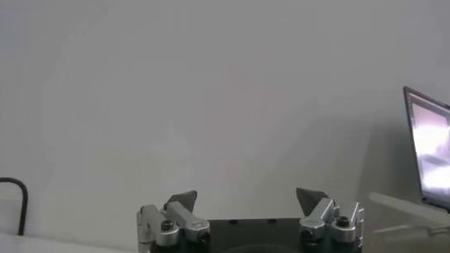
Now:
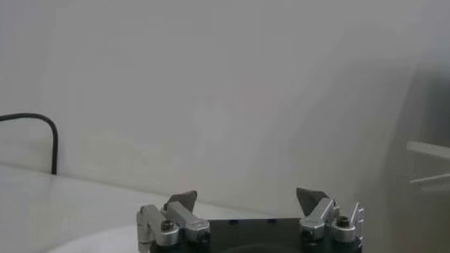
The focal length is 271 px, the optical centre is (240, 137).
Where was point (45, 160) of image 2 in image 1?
[12, 222]
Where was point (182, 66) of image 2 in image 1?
[154, 127]
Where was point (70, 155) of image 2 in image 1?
[40, 216]
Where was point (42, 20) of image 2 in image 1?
[21, 88]
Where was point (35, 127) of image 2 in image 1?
[5, 188]
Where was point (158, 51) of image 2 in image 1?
[132, 114]
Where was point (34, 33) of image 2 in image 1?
[12, 99]
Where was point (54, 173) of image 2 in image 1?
[21, 234]
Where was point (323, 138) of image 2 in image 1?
[291, 190]
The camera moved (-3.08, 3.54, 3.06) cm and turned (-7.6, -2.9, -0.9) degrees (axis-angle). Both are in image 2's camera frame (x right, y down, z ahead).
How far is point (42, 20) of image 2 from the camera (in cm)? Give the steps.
Match in image 1: (21, 88)
Lens distortion: small
With the camera's turn undone = (21, 88) rotated by (7.6, 2.9, 0.9) degrees = (37, 49)
Shift in y = 49 − 20 = 29 px
Pixels from centre = 49 − 137 = -88 px
Depth = (focal length × move down − pixels from centre × move ahead) ÷ shift = (271 × 3.54 − (-88) × 3.06) ÷ 29 = (959.34 − (-269.28)) ÷ 29 = 1228.62 ÷ 29 = 42.4 cm
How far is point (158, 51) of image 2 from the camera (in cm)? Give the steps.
Match in image 1: (132, 114)
Lens distortion: small
With the camera's turn undone = (132, 114) rotated by (7.6, 2.9, 0.9) degrees = (146, 76)
Shift in y = 76 − 51 = 25 px
Pixels from centre = 76 − 137 = -61 px
Depth = (focal length × move down − pixels from centre × move ahead) ÷ shift = (271 × 3.54 − (-61) × 3.06) ÷ 25 = (959.34 − (-186.66)) ÷ 25 = 1146 ÷ 25 = 45.8 cm
